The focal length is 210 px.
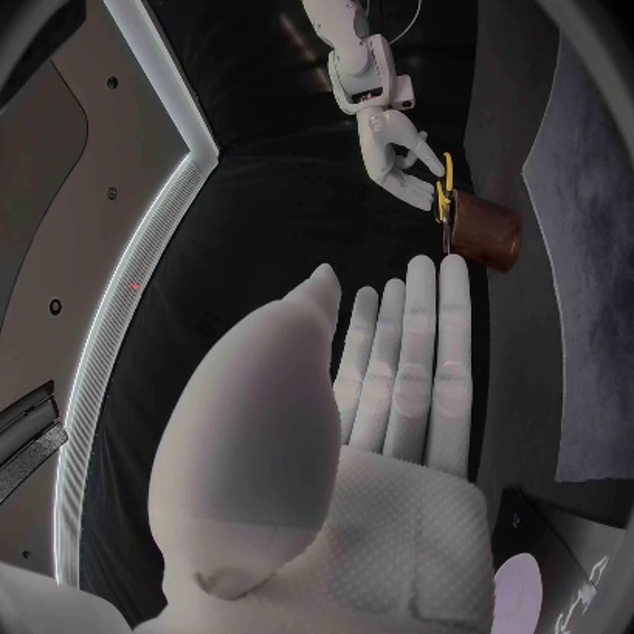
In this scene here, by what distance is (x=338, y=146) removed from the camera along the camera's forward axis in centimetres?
109.3

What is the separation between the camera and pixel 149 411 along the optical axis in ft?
2.672

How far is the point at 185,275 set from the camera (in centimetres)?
105.9

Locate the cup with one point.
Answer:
(485,234)

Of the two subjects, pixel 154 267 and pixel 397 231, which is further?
pixel 154 267

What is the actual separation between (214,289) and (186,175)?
3.044 feet

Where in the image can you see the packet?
(549, 608)

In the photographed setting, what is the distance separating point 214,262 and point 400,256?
895 mm

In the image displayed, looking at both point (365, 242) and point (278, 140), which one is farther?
point (278, 140)

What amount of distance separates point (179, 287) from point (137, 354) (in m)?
0.435

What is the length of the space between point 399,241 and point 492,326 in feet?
1.888

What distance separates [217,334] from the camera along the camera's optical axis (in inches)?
33.19

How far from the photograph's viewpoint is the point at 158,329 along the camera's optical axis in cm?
98.0

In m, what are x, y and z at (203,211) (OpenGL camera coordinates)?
(-0.749, 0.584, -1.232)

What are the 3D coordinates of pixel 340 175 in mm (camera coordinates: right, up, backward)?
(124, 584, -1003)

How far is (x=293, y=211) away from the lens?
99.0 centimetres

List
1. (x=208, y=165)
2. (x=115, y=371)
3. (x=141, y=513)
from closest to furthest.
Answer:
(x=141, y=513) → (x=115, y=371) → (x=208, y=165)

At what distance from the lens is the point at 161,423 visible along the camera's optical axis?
0.770 metres

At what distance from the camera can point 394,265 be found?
770mm
